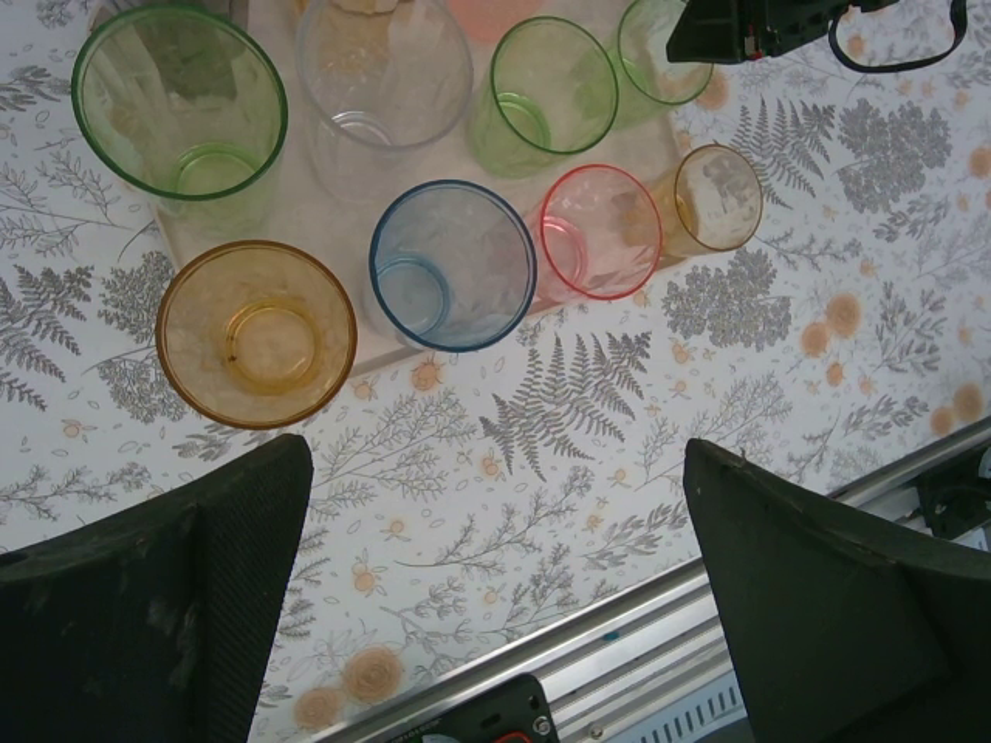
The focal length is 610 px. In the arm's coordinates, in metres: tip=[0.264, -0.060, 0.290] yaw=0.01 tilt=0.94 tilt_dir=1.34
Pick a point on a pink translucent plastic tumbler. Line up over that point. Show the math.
Pink translucent plastic tumbler: at (596, 220)
Where the gripper would land: (376, 414)
Error right in the picture ~ 0.154 m
Error up in the picture ~ 0.139 m
Picture right, in the arm's axes = (cos(yaw), sin(yaw)) = (cos(0.01), sin(0.01)) = (1.000, 0.010)
Picture up, in the arm's axes = (-sin(yaw), cos(yaw)) = (-0.010, 1.000)
Move = error right * picture right + error up * picture up = 0.154 * (1.000, 0.010) + 0.139 * (-0.010, 1.000) = (0.153, 0.141) m
New position = tip + move = (0.264, -0.060) + (0.153, 0.141) = (0.417, 0.081) m
Distance to move = sqrt(0.153**2 + 0.141**2) = 0.208 m
Already lined up (within 0.02 m)? 0.208 >= 0.02, so no
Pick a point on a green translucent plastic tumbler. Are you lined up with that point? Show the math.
Green translucent plastic tumbler: at (180, 109)
Where the gripper would land: (376, 414)
Error right in the picture ~ -0.113 m
Error up in the picture ~ 0.169 m
Picture right, in the arm's axes = (cos(yaw), sin(yaw)) = (cos(0.01), sin(0.01)) = (1.000, 0.010)
Picture up, in the arm's axes = (-sin(yaw), cos(yaw)) = (-0.010, 1.000)
Move = error right * picture right + error up * picture up = -0.113 * (1.000, 0.010) + 0.169 * (-0.010, 1.000) = (-0.115, 0.168) m
New position = tip + move = (0.264, -0.060) + (-0.115, 0.168) = (0.149, 0.108) m
Distance to move = sqrt((-0.115)**2 + 0.168**2) = 0.204 m
Lined up (within 0.02 m)? 0.204 >= 0.02, so no
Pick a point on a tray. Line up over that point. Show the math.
Tray: at (325, 225)
Where the gripper would land: (376, 414)
Error right in the picture ~ -0.035 m
Error up in the picture ~ 0.128 m
Picture right, in the arm's axes = (cos(yaw), sin(yaw)) = (cos(0.01), sin(0.01)) = (1.000, 0.010)
Picture up, in the arm's axes = (-sin(yaw), cos(yaw)) = (-0.010, 1.000)
Move = error right * picture right + error up * picture up = -0.035 * (1.000, 0.010) + 0.128 * (-0.010, 1.000) = (-0.036, 0.128) m
New position = tip + move = (0.264, -0.060) + (-0.036, 0.128) = (0.228, 0.068) m
Distance to move = sqrt((-0.036)**2 + 0.128**2) = 0.133 m
Already lined up (within 0.02 m)? 0.133 >= 0.02, so no
